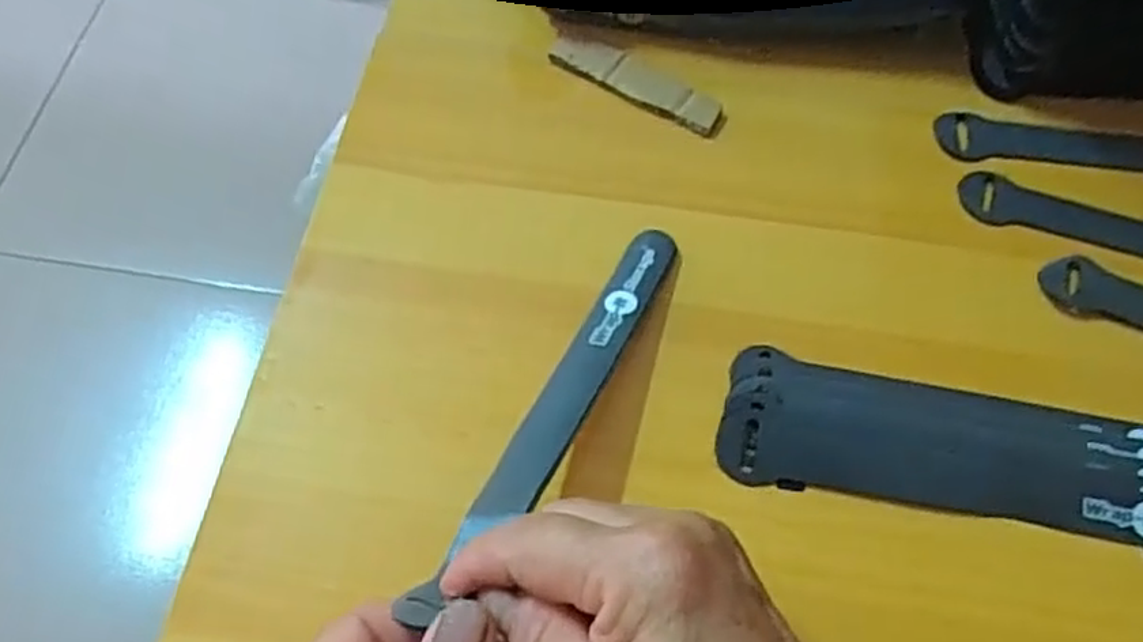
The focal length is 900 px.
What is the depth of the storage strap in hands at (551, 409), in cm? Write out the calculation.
Edges: (672, 238), (413, 631)
True span ≈ 17.1 cm
Span in the image = √((672 − 413)² + (631 − 238)²) = 471 px
Depth = focal length × true span ÷ span in the image = 900 × 17.1 ÷ 471 = 32.7 cm
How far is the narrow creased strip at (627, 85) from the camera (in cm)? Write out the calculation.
Edges: (553, 41), (720, 122)
True span ≈ 8.5 cm
Span in the image = √((720 − 553)² + (122 − 41)²) = 186 px
Depth = focal length × true span ÷ span in the image = 900 × 8.5 ÷ 186 = 41.1 cm
